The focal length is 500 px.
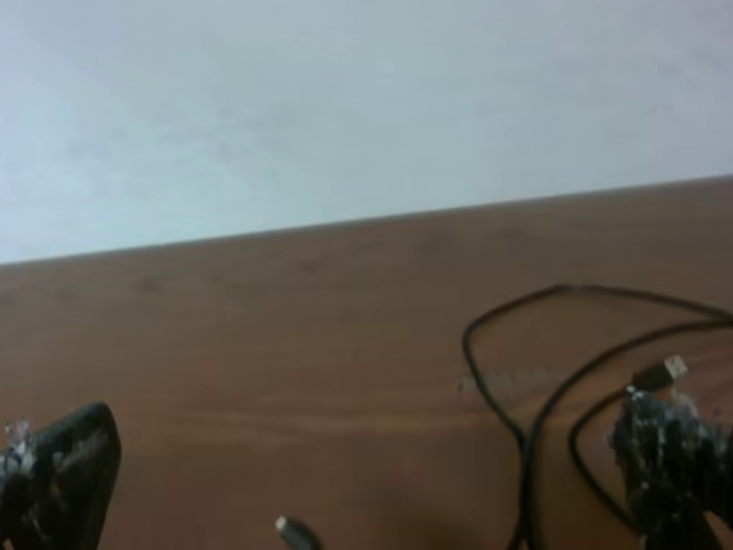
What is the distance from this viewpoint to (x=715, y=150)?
56.0cm

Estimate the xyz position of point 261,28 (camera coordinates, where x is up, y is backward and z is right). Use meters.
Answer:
(0.262, -0.519, -0.111)

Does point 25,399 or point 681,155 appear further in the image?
point 681,155

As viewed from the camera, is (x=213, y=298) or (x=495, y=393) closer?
(x=495, y=393)

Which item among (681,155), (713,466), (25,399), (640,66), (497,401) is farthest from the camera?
(681,155)

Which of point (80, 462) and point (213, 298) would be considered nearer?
point (80, 462)

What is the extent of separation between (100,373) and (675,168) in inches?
25.44

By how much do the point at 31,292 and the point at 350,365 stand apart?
1.511ft

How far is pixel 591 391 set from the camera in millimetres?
338

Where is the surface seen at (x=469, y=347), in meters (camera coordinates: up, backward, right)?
(-0.058, -0.396, 0.082)

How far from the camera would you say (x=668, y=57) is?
0.516 m

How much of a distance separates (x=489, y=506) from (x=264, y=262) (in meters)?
0.384

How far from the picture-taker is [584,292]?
0.434 m

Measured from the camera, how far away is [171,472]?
33.3cm

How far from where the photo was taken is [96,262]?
0.658 metres

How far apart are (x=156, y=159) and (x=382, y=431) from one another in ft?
1.473

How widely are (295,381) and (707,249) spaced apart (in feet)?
1.290

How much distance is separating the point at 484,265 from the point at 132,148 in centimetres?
43.9

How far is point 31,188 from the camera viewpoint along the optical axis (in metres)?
0.631

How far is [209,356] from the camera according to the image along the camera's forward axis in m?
0.439

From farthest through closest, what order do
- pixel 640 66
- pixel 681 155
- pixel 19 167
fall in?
pixel 19 167
pixel 681 155
pixel 640 66

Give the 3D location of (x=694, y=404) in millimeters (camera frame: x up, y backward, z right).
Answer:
(-82, -317, 208)

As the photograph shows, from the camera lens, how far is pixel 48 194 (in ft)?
2.077
